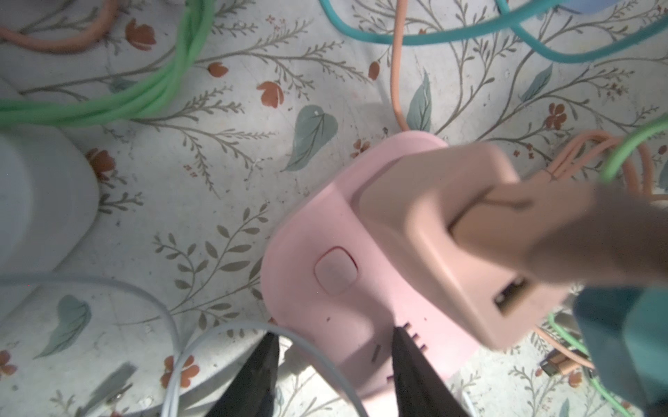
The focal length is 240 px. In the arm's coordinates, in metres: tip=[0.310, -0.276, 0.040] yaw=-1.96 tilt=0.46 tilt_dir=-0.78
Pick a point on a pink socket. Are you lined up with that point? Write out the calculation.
Pink socket: at (326, 310)
Where the gripper would land: (332, 343)
Offset right in the image ~ -0.003 m
Offset up in the image ~ 0.014 m
Image right, in the arm's axes = (cos(yaw), sin(yaw)) = (cos(-1.96), sin(-1.96)) = (-0.379, -0.925)
Image up, in the arm's axes = (-sin(yaw), cos(yaw)) = (0.925, -0.379)
Move = offset right * image right + offset up * image up = -0.003 * (-0.379, -0.925) + 0.014 * (0.925, -0.379) = (0.014, -0.003) m
Goal = tip + move = (0.310, -0.276) + (0.014, -0.003) = (0.324, -0.279) m
Length of the move = sqrt(0.014**2 + (-0.003)**2) = 0.014 m
Lined up (within 0.02 m)? 0.014 < 0.02, so yes
